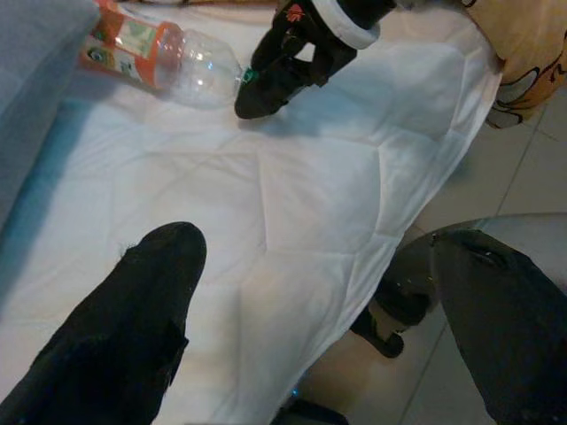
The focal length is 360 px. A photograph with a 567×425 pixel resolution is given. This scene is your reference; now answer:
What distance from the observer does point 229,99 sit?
0.991 ft

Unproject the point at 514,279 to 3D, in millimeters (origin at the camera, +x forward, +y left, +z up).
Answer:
(73, -46, -13)

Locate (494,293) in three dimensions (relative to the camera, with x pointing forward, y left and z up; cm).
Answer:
(7.4, -4.2, -1.6)

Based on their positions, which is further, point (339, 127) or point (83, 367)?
point (339, 127)

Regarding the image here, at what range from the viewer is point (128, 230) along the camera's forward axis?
0.25 meters

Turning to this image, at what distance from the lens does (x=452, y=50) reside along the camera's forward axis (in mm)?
373

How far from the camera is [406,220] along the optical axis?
0.34 metres

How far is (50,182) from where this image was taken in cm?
25.6

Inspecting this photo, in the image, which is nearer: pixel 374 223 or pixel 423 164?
pixel 374 223

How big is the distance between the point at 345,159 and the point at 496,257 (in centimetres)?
23.2

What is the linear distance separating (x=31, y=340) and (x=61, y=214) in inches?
3.20

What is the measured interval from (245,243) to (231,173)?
5.7 cm

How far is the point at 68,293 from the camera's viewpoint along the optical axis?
229mm

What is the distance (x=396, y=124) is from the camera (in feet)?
1.09

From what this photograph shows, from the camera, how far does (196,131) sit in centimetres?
28.8

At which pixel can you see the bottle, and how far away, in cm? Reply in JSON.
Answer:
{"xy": [159, 57], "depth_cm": 28.0}

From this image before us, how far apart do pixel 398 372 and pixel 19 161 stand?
0.78 meters

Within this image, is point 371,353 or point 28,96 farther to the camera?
point 371,353
